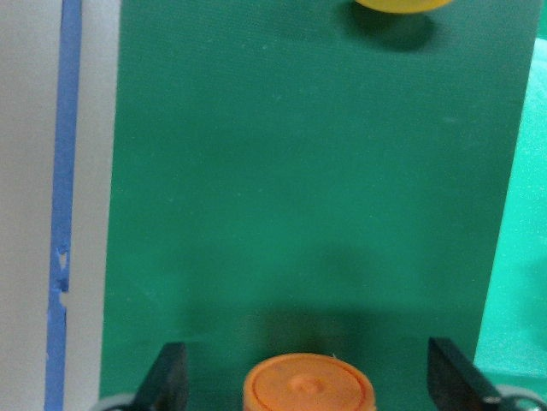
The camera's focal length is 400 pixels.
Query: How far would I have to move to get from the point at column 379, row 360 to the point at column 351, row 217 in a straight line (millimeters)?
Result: 60 millimeters.
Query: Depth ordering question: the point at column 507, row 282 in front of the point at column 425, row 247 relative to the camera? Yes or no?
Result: No.
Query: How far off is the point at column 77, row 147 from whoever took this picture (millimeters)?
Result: 205 millimeters.
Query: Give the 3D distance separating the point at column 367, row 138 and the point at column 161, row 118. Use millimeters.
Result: 75 millimeters.
